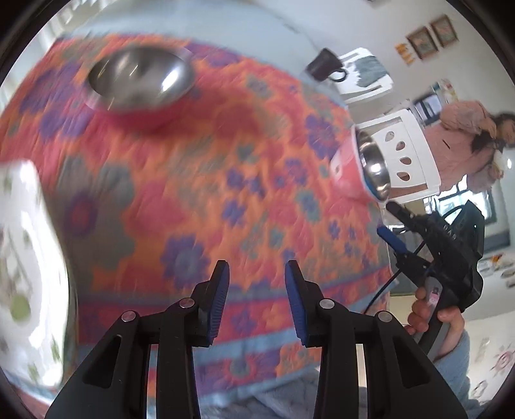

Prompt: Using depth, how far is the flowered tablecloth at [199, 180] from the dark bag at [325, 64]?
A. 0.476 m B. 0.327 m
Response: A. 0.476 m

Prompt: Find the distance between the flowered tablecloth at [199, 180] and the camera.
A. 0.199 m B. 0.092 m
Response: A. 0.199 m

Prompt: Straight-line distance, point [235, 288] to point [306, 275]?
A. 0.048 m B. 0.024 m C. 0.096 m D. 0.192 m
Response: C. 0.096 m

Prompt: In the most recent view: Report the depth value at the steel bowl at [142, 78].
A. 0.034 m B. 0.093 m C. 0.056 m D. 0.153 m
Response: D. 0.153 m

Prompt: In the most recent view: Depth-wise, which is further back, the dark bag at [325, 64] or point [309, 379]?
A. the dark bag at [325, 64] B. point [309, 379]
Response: A. the dark bag at [325, 64]

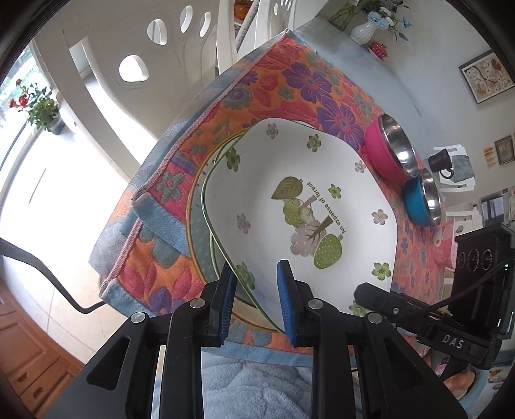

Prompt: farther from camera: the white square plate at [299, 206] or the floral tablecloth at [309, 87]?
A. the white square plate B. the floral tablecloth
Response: B. the floral tablecloth

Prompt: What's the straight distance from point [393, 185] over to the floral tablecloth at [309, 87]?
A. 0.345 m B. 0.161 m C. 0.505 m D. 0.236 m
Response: D. 0.236 m

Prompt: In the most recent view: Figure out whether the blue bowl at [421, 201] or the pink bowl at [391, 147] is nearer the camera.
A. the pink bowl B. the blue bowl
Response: A. the pink bowl

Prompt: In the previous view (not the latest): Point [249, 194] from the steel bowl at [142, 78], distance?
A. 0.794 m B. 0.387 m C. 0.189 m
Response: C. 0.189 m

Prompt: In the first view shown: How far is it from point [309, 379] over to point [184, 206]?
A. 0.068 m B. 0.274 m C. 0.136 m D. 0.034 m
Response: B. 0.274 m

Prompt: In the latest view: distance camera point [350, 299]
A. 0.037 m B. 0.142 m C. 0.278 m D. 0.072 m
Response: B. 0.142 m

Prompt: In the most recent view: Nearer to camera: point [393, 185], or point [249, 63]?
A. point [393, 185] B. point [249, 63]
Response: B. point [249, 63]

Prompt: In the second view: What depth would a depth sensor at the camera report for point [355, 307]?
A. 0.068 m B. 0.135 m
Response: B. 0.135 m

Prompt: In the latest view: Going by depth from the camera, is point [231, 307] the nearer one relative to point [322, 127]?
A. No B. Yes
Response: B. Yes

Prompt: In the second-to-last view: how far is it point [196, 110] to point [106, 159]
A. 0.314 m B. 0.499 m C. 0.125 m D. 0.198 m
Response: C. 0.125 m

